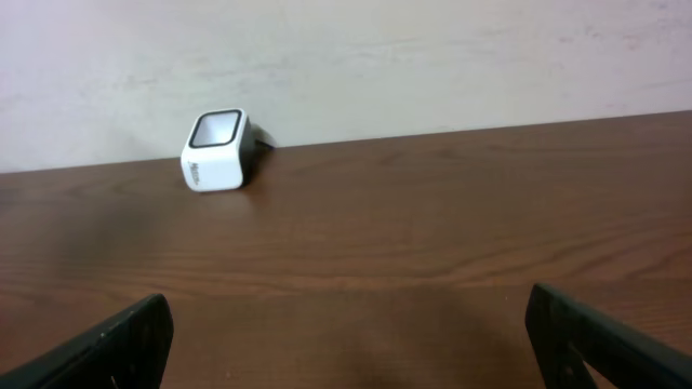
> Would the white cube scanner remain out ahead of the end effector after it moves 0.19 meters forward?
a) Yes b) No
a) Yes
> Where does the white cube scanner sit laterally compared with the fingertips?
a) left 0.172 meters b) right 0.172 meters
a) left 0.172 meters
